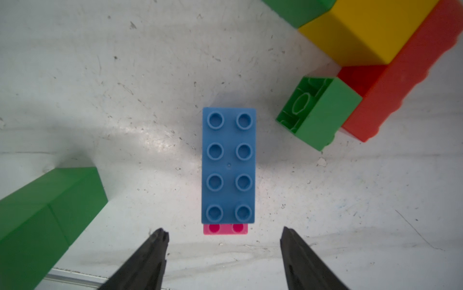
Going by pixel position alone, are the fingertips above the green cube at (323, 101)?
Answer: no
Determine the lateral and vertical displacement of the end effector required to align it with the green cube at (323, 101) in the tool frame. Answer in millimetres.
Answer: 49 millimetres right and 70 millimetres up
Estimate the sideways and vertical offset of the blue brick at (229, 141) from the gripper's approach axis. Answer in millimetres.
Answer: 1 millimetre right, 49 millimetres up
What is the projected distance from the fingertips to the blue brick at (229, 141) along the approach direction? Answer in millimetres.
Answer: 19 millimetres
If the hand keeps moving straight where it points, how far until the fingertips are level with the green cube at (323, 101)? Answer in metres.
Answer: 0.020 metres
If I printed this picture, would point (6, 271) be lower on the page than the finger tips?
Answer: yes
